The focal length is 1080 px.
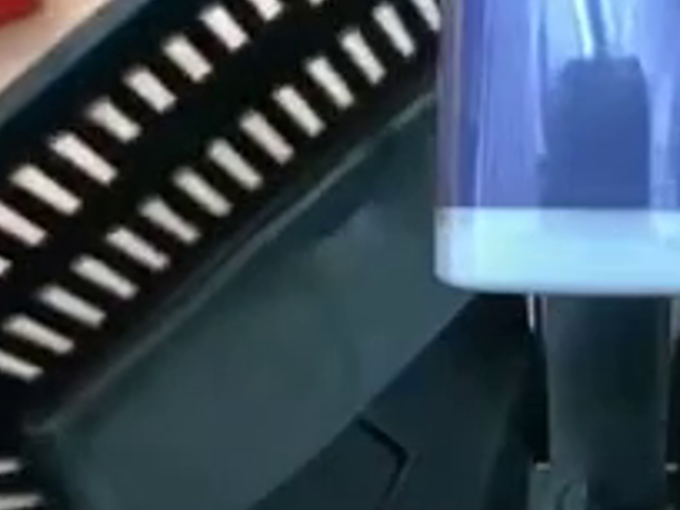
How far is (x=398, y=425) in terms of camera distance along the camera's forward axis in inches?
2.99

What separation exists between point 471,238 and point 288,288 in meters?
0.090

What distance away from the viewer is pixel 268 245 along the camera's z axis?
17.6 cm

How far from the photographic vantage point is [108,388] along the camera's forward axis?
17.8 cm

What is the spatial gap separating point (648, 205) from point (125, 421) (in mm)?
115

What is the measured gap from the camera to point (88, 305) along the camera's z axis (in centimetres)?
17.0

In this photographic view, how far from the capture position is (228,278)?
17.7cm

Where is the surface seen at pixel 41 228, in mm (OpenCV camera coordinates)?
(-40, -4, 154)

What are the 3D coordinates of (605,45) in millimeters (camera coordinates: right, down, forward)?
(20, -16, 79)

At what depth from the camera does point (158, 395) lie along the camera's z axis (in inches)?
6.91

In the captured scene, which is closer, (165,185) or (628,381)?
(628,381)

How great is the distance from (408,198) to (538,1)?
91 millimetres

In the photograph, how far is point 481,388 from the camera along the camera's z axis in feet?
0.267

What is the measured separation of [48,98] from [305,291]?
52 mm

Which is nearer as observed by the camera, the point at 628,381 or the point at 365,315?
the point at 628,381

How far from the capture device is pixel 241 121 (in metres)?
0.159

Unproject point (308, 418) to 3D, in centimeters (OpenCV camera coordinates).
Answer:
(-0.4, 2.4, 16.8)

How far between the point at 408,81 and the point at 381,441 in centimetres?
10.5

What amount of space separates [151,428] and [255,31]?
6.5 cm

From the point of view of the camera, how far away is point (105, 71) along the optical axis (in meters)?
0.140
